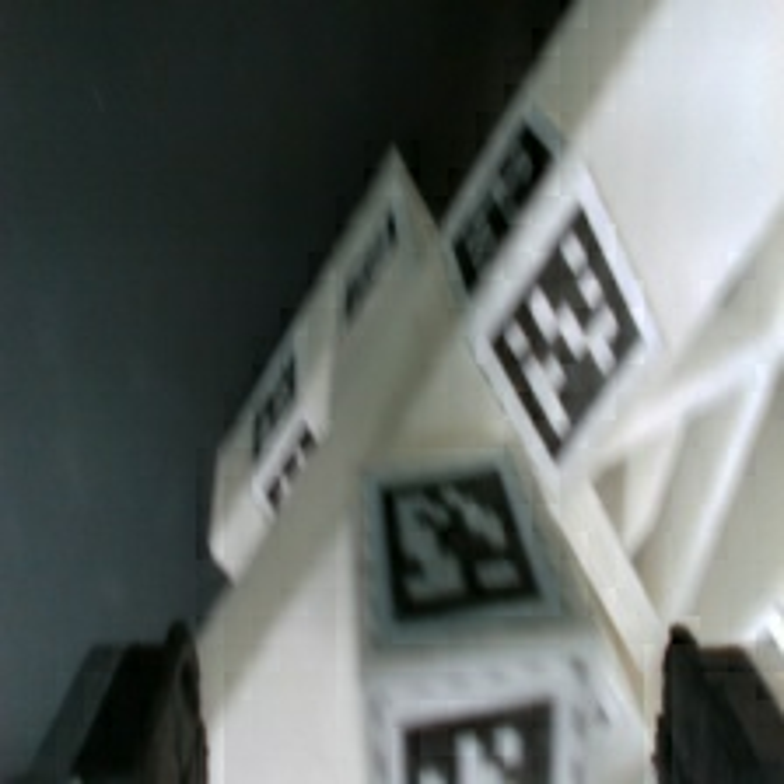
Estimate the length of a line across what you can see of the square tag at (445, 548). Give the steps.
Physical size ~ 2.4 cm
Edge pixels: (368, 563), (533, 532)
Apparent size = sqrt((533 - 368)**2 + (563 - 532)**2) = 168 px
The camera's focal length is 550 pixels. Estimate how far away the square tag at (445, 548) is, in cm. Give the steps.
Distance = focal length * physical size / apparent size = 550 * 2.4 / 168 = 7.9 cm
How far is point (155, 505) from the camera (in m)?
0.21
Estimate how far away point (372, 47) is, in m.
0.18
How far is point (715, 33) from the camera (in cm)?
8.7
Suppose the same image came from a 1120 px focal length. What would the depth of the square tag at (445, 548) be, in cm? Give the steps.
Distance = focal length * physical size / apparent size = 1120 * 2.4 / 168 = 16.0 cm
